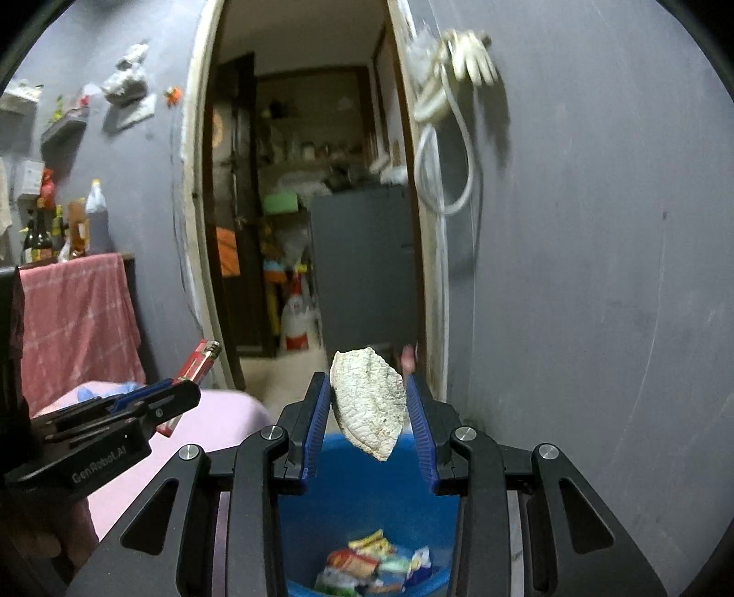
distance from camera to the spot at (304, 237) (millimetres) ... 1910
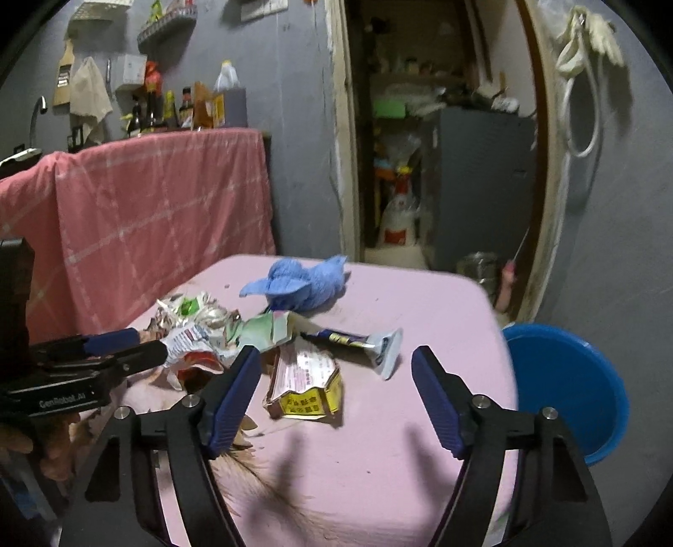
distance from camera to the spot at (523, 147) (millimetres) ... 820
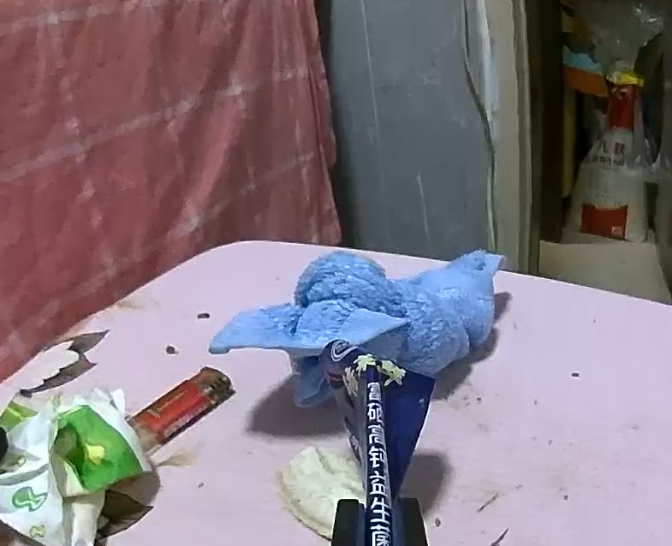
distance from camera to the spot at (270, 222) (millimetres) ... 596
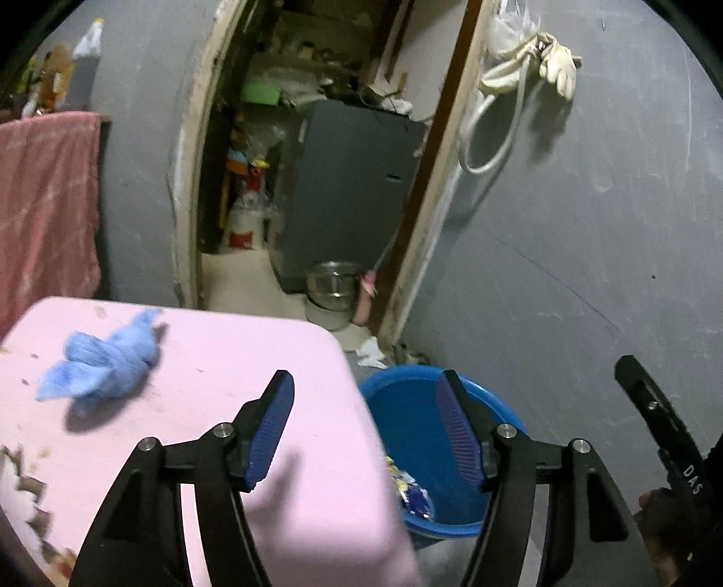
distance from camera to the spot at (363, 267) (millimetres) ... 1195
